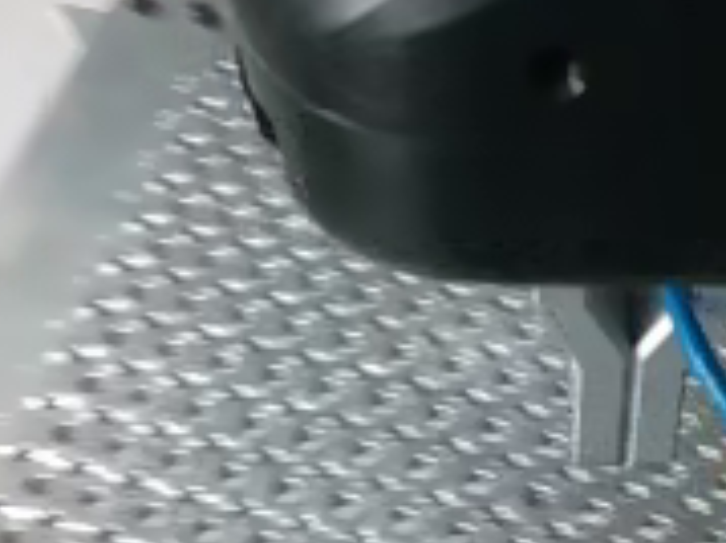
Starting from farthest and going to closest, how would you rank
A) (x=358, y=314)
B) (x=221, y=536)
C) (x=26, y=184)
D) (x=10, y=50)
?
(x=10, y=50), (x=26, y=184), (x=358, y=314), (x=221, y=536)

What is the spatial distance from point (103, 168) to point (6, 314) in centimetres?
7.1

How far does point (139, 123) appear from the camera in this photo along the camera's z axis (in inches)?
20.20

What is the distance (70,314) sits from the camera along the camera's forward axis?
0.464 m

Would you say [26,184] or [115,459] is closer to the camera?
[115,459]

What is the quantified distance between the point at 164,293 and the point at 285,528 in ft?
0.353

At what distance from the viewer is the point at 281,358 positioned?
0.440m

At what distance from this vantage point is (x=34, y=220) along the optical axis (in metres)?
0.491

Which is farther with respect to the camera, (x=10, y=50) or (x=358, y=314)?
(x=10, y=50)

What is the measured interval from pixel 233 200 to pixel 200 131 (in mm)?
38

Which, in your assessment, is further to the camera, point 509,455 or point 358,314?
point 358,314

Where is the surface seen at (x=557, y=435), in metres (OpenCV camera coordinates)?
(0.065, 0.055, 0.407)

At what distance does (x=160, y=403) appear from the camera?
0.436 metres

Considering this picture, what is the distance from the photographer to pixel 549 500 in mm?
397

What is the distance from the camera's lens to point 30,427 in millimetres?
438

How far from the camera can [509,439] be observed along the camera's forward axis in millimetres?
409

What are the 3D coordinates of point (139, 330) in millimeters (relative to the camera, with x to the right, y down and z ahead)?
(-79, 22, 455)

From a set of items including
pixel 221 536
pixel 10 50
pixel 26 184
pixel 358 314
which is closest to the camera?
pixel 221 536

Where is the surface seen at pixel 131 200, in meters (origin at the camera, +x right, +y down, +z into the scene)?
(-0.087, -0.026, 0.490)

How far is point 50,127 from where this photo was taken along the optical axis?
518 millimetres

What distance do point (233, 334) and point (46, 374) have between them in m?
0.065

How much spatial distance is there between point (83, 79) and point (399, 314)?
178 mm

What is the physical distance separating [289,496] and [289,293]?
8.0 cm
